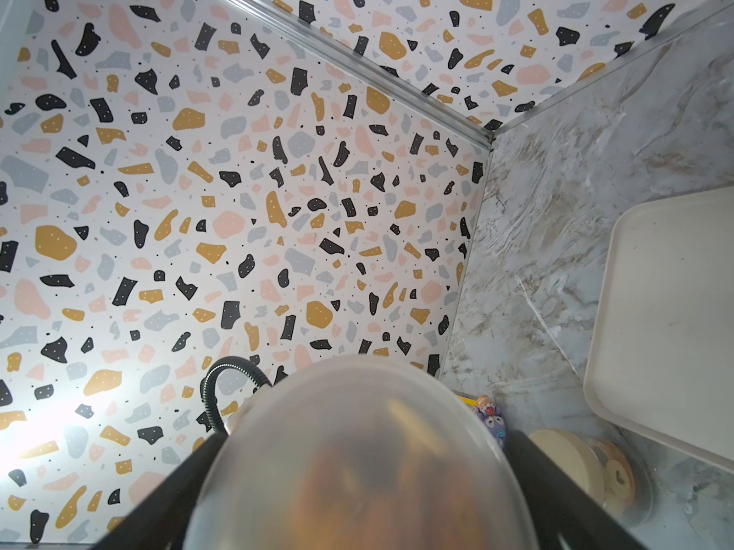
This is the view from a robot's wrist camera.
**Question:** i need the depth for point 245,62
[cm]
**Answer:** 64.4 centimetres

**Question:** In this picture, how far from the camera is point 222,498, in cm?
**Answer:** 8.0 centimetres

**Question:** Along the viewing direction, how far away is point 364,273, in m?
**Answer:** 0.739 metres

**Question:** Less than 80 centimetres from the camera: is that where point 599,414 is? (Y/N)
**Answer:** Y

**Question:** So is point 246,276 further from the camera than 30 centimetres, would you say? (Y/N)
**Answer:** Y

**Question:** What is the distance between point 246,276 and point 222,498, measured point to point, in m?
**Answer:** 0.619 metres

